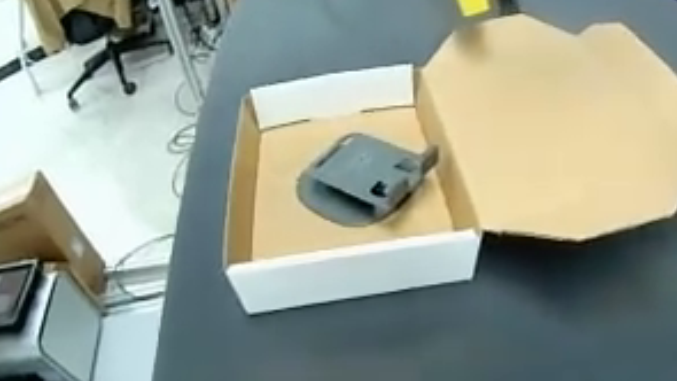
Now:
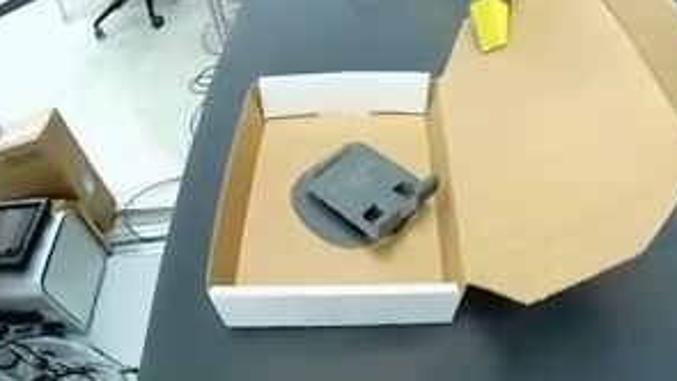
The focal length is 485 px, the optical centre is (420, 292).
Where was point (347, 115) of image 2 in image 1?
[339, 116]
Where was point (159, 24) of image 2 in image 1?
[131, 90]
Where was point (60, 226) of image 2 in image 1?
[54, 286]
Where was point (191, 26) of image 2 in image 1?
[164, 89]
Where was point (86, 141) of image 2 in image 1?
[71, 204]
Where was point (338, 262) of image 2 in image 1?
[351, 235]
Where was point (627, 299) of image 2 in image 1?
[637, 242]
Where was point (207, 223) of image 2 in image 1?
[218, 215]
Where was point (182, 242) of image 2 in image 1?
[189, 241]
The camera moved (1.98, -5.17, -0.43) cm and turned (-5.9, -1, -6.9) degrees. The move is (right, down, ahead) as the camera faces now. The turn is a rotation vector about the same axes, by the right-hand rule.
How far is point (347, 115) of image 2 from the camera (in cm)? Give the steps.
Same point in image 1: (339, 116)
Lens distortion: too large to triangulate
Depth by eye ~ 38.0 cm
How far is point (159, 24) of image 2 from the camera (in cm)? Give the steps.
Same point in image 1: (131, 90)
Lens distortion: too large to triangulate
Depth by eye ~ 184.0 cm
